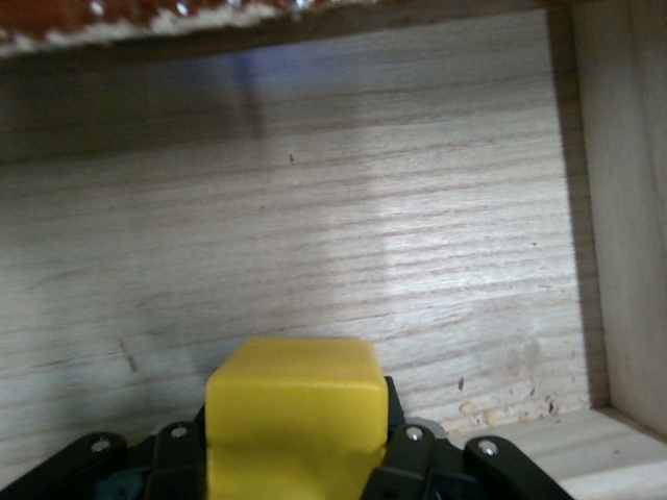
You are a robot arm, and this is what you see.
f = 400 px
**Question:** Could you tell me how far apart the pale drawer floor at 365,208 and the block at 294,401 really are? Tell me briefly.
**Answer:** Somewhere around 8.3 cm.

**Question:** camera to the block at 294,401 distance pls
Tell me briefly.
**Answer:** That's 10.9 cm.

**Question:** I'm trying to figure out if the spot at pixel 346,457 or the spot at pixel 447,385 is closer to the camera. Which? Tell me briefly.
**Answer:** The spot at pixel 346,457 sits closer.

